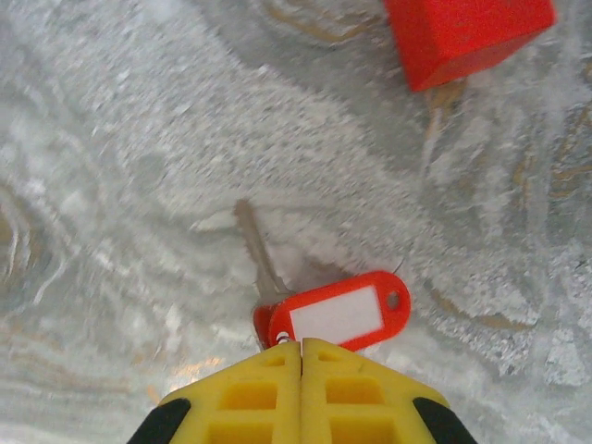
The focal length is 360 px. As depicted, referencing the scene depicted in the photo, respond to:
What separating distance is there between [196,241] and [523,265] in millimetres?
110

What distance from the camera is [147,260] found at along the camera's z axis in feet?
0.407

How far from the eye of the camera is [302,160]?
12.0cm

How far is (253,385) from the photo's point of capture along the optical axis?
0.071 m

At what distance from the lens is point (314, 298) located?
111 millimetres

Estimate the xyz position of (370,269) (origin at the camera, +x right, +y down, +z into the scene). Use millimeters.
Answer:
(25, 16, 121)

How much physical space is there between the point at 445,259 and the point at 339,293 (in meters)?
0.038

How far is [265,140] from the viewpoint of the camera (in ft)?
0.393

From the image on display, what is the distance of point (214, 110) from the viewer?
120 mm

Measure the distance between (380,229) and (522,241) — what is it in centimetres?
4.7

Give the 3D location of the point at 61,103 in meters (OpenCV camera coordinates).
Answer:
(-0.080, -0.040, 0.121)

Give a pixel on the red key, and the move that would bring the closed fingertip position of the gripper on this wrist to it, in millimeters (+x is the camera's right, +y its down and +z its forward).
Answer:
[338, 315], offset (12, -6, 19)

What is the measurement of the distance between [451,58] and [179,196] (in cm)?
9.1

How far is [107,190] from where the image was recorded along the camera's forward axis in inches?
4.83

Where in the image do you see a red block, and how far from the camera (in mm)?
(462,38), 87 mm

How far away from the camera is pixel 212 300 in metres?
0.124
